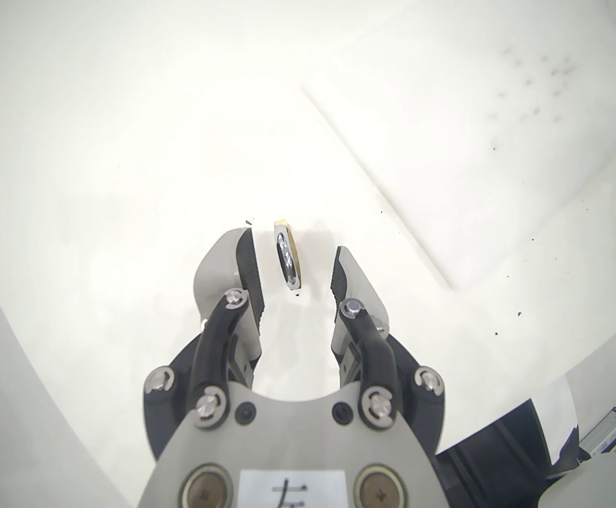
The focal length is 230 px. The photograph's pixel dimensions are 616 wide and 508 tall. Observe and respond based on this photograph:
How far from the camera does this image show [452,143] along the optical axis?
172mm

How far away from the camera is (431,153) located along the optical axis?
172mm

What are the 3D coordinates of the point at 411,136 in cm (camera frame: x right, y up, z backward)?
(8.5, 8.9, -17.1)

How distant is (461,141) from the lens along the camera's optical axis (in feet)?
0.56

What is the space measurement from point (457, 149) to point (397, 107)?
0.06m

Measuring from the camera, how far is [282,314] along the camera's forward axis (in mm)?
182

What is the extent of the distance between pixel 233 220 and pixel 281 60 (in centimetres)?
12.5

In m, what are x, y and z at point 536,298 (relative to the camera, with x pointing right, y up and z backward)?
(0.205, -0.038, -0.186)

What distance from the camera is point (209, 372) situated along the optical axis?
0.216 ft

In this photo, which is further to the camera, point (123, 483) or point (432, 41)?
point (123, 483)

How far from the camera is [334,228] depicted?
17.7cm

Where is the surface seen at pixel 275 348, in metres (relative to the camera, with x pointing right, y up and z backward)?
(-0.020, -0.076, -0.185)

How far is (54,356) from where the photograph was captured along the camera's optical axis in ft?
0.60

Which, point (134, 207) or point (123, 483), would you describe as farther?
point (123, 483)

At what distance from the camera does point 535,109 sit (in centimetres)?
17.0

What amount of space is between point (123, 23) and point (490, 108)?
0.30m

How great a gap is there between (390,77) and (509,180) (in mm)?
125

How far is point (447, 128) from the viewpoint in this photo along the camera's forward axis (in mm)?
171

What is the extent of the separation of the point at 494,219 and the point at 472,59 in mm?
127

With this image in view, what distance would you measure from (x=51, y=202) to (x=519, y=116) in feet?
1.25
